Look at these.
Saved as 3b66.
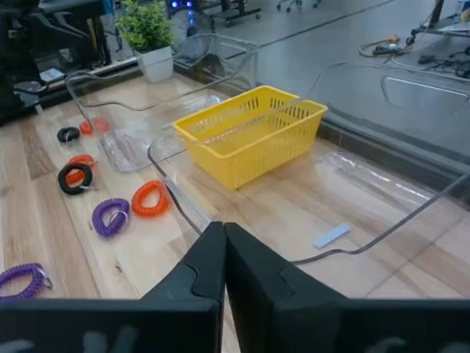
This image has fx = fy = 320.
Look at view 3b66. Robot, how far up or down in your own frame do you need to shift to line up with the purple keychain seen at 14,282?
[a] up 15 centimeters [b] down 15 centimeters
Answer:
[b]
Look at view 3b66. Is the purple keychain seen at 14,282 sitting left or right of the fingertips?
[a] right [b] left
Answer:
[b]
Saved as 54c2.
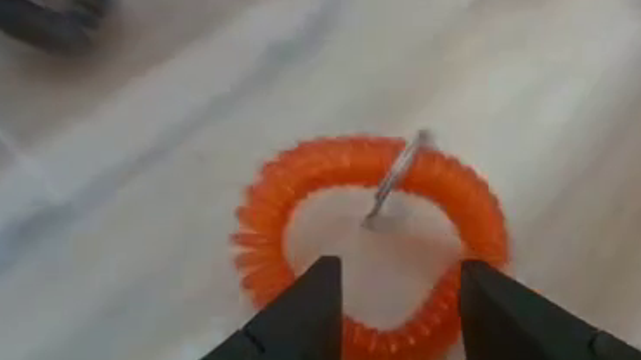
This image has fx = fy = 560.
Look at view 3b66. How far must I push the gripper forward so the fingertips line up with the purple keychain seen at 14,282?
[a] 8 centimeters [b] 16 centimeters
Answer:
[b]
